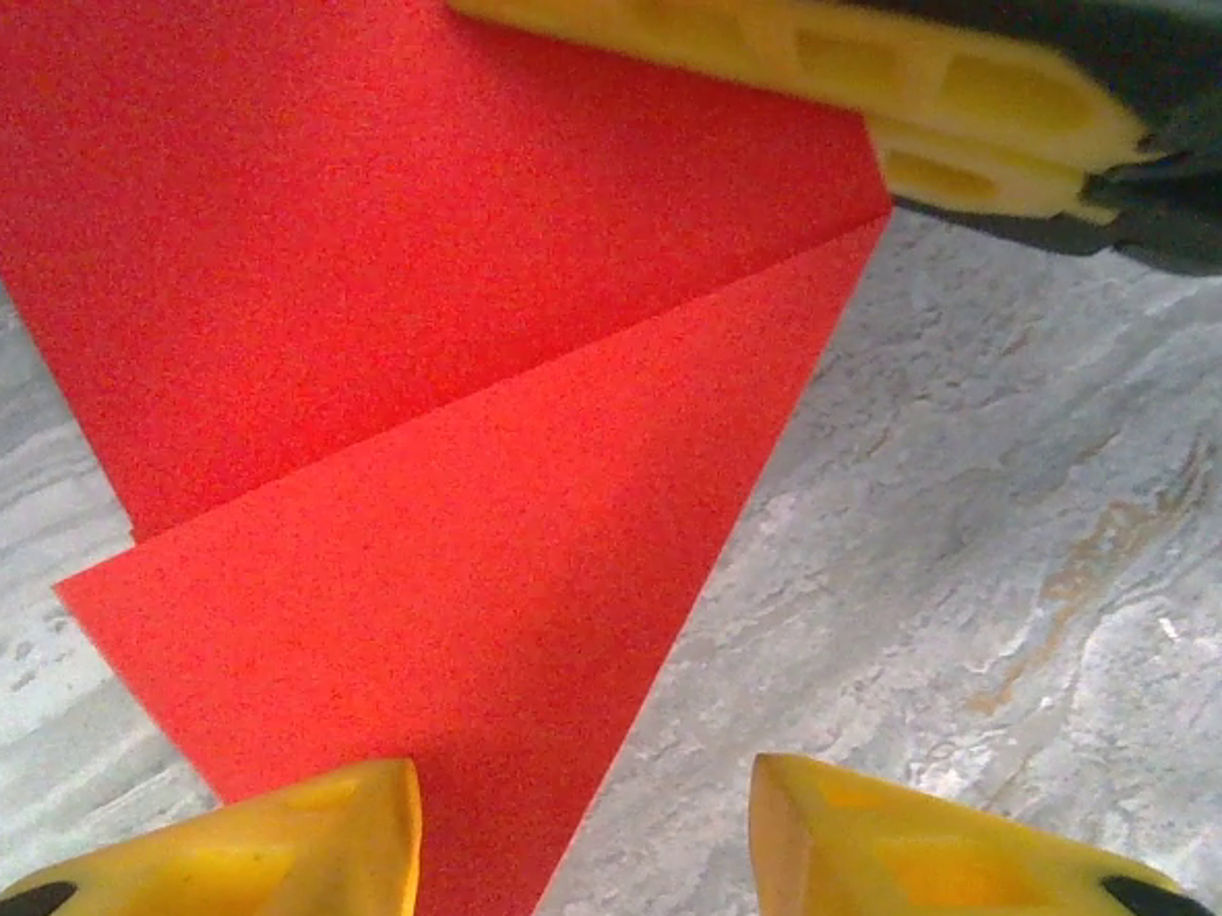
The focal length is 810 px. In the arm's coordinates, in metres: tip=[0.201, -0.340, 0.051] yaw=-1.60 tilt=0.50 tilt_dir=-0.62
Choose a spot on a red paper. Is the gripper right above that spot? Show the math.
Red paper: at (278, 228)
Where the gripper would land: (527, 729)
Error right in the picture ≈ -0.033 m
Error up in the picture ≈ 0.070 m
Picture right, in the arm's axes = (cos(yaw), sin(yaw)) = (cos(-1.60), sin(-1.60)) = (-0.029, -1.000)
Picture up, in the arm's axes = (-sin(yaw), cos(yaw)) = (1.000, -0.029)
Move = error right * picture right + error up * picture up = -0.033 * (-0.029, -1.000) + 0.070 * (1.000, -0.029) = (0.071, 0.031) m
Goal = tip + move = (0.201, -0.340) + (0.071, 0.031) = (0.272, -0.309) m
Length of the move = sqrt(0.071^2 + 0.031^2) = 0.077 m
Lined up (within 0.02 m)? 0.077 >= 0.02, so no
